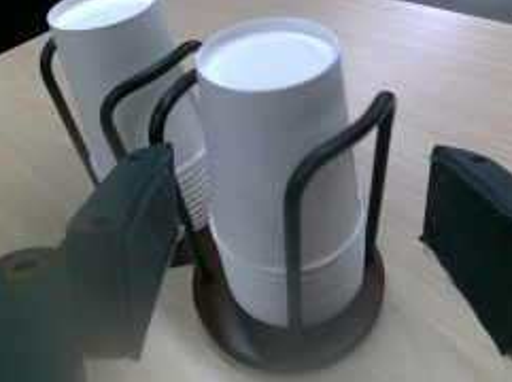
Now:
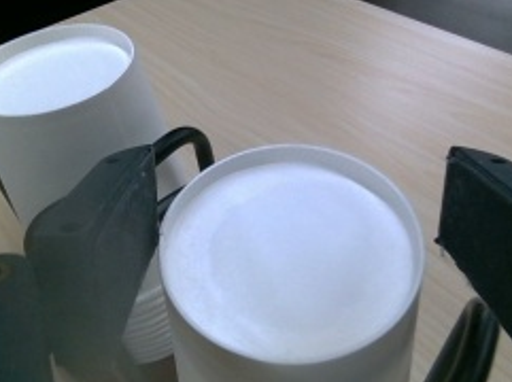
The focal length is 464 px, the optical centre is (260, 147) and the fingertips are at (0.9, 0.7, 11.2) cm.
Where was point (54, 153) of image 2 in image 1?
[107, 57]
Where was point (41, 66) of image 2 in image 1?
[92, 9]
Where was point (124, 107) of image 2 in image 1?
[153, 26]
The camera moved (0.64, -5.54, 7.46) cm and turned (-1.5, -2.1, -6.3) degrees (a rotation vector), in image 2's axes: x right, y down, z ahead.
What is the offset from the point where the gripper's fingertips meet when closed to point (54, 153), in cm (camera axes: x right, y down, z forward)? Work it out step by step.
Same point in image 1: (107, 57)
Lens distortion: small
With the camera's turn undone = (107, 57) rotated by (1.5, 2.1, 6.3) degrees = (136, 30)
Shift in y = 30 - 153 = -123 px
Pixels from centre = 30 - 147 = -117 px
Depth = (focal length * move down - pixels from centre * move ahead) / shift = (464 * (-5.54) - (-117) * 7.46) / (-123) = (-2570.56 - (-872.82)) / (-123) = -1697.74 / (-123) = 13.8 cm
Right of the camera = (x - centre x) * depth / focal length = (54 - 260) * 13.8 / 464 = -6.1 cm
Down from the camera = (y - centre y) * depth / focal length = (153 - 147) * 13.8 / 464 = 0.2 cm
From the fingertips = (right, down, depth) - fingertips = (-6.1, 0.2, 13.8) - (0.9, 0.7, 11.2) = (-7.0, -0.5, 2.6) cm
Between the fingers? no
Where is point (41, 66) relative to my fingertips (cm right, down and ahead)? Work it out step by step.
Same point in image 1: (92, 9)
Lens distortion: small
With the camera's turn undone = (92, 9) rotated by (1.5, 2.1, 6.3) degrees = (126, -19)
Shift in x = 126 - 41 = 85 px
Pixels from centre = 126 - 260 = -134 px
Depth = (focal length * move right - pixels from centre * move ahead) / shift = (464 * 0.64 - (-134) * 7.46) / 85 = (296.96 - (-999.64)) / 85 = 1296.6 / 85 = 15.3 cm
Right of the camera = (x - centre x) * depth / focal length = (41 - 260) * 15.3 / 464 = -7.2 cm
Down from the camera = (y - centre y) * depth / focal length = (66 - 147) * 15.3 / 464 = -2.7 cm
From the fingertips = (right, down, depth) - fingertips = (-7.2, -2.7, 15.3) - (0.9, 0.7, 11.2) = (-8.1, -3.4, 4.1) cm
Between the fingers? no
